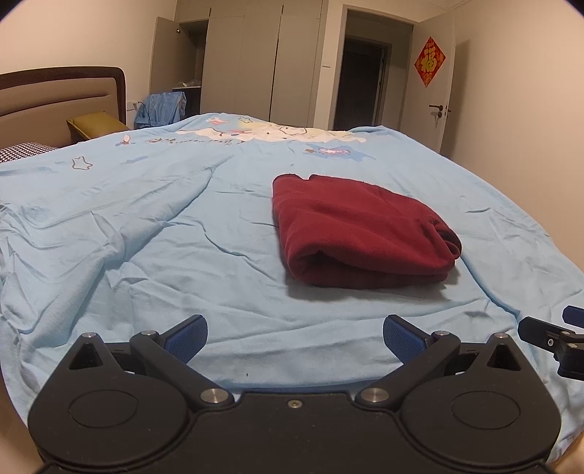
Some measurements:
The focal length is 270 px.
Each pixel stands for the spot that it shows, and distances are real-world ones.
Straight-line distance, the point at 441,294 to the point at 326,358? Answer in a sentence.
distance from the point at 441,294 to the point at 326,358 is roughly 17.7 centimetres
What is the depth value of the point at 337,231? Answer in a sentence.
The camera sees the point at 337,231 at a depth of 27.6 centimetres.
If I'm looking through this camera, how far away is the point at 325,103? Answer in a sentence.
Along the camera's viewing axis, the point at 325,103 is 271.8 centimetres out.
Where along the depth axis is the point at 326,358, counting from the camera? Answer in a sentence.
The point at 326,358 appears at a camera distance of 20.4 centimetres.
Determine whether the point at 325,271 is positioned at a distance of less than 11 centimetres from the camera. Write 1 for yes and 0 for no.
0
